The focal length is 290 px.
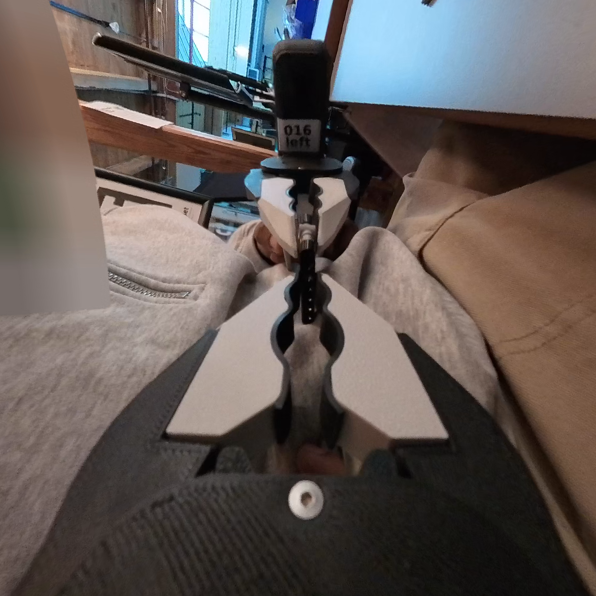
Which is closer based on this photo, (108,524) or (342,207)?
(108,524)

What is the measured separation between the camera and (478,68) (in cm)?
13.1

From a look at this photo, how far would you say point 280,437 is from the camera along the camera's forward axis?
75 mm

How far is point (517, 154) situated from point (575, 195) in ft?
0.263

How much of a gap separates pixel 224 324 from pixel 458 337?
0.310 feet

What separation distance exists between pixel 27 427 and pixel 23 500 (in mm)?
23

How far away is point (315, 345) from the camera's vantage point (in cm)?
15.4

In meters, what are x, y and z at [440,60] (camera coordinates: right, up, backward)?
(0.084, 0.138, -0.167)

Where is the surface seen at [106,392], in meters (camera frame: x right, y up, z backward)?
(-0.078, -0.039, -0.121)

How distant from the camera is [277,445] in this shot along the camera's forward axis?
0.415ft

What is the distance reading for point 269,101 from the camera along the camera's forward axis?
54.34 inches

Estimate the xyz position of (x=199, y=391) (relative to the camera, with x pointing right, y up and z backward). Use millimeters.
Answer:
(-25, -24, -74)

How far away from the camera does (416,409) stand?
6.8 centimetres

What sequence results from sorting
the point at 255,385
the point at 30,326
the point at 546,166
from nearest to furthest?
the point at 255,385
the point at 30,326
the point at 546,166

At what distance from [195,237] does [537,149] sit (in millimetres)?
236

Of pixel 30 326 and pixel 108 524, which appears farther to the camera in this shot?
pixel 30 326

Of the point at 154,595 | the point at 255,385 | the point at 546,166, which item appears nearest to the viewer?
the point at 154,595

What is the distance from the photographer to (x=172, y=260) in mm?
201

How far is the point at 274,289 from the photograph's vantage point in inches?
4.58

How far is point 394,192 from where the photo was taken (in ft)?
5.975

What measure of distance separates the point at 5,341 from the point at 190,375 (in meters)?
0.101

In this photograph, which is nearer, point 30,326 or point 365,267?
point 30,326

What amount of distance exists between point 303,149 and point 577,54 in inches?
8.51
